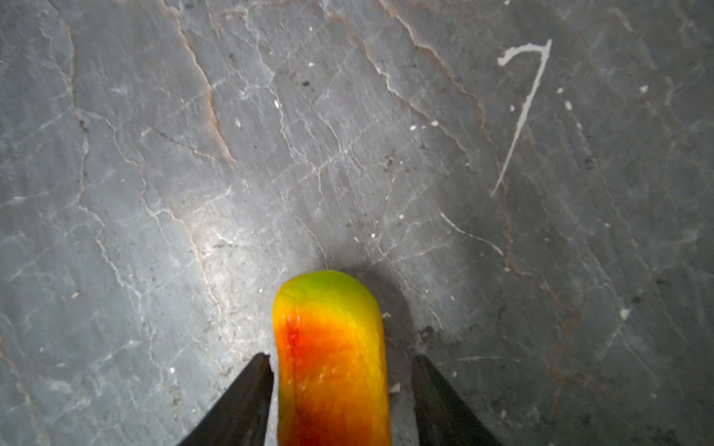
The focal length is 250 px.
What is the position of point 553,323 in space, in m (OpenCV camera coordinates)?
(0.091, 0.042, 0.110)

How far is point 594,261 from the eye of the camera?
11.0 cm

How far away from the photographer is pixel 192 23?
111mm

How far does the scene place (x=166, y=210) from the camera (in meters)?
0.111

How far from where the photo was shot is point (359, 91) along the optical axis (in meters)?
0.111

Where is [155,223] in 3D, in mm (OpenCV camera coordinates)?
(-84, 1, 111)

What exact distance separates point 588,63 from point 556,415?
0.479ft

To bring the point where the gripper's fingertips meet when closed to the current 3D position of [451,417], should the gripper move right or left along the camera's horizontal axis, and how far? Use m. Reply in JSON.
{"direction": "right", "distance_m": 0.027}

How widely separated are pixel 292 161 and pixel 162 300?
81 mm

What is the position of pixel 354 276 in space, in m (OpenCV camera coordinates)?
(0.003, 0.023, 0.110)

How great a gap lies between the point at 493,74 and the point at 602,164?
6.0 centimetres

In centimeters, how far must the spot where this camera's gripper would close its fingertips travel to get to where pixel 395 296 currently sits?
3.3

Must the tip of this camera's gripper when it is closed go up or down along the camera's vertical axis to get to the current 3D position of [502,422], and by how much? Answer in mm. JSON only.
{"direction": "down", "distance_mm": 32}

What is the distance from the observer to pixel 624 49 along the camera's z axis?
4.37 inches

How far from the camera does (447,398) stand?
0.229ft

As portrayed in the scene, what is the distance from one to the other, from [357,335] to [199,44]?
0.132 m

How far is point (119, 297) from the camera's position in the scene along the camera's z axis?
111 mm

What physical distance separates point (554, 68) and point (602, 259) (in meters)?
0.082

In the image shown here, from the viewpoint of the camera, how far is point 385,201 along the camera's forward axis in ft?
0.363

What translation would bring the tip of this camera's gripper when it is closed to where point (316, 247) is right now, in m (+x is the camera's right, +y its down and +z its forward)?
(-0.012, -0.039, 0.016)

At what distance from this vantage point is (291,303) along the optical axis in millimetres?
84

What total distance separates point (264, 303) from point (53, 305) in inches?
3.69
